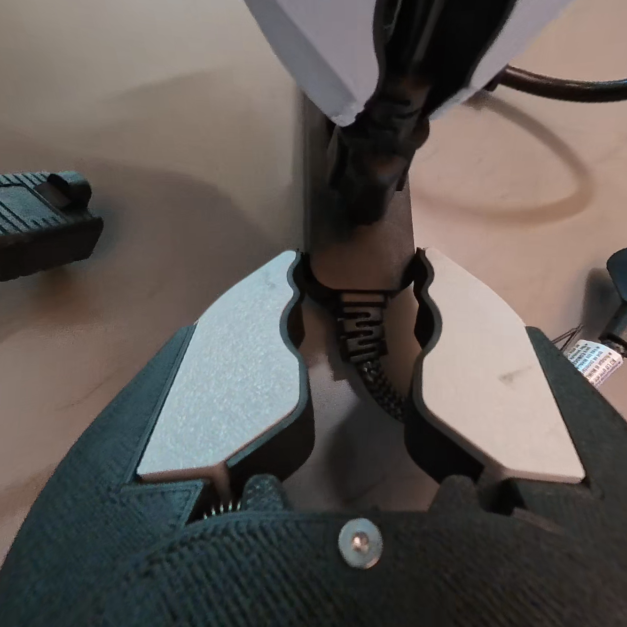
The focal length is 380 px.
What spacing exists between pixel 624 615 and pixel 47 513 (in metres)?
0.079

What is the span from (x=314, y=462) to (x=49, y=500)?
87mm

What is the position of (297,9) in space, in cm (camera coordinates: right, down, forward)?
(-0.2, -4.3, 5.0)

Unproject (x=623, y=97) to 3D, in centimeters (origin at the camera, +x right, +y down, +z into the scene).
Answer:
(13.0, -9.0, 13.3)

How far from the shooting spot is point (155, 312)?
0.149 metres

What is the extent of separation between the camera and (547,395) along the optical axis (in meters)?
0.071

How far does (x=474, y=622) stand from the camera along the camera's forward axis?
0.045m

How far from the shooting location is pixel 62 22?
0.564 ft

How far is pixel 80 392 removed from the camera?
143mm

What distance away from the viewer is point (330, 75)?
0.205 ft

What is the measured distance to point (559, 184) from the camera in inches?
6.44

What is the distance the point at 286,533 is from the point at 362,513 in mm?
11

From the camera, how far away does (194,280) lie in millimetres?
152

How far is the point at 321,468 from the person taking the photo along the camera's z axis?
139mm

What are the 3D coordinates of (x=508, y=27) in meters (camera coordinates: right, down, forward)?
(0.033, -0.048, 0.055)
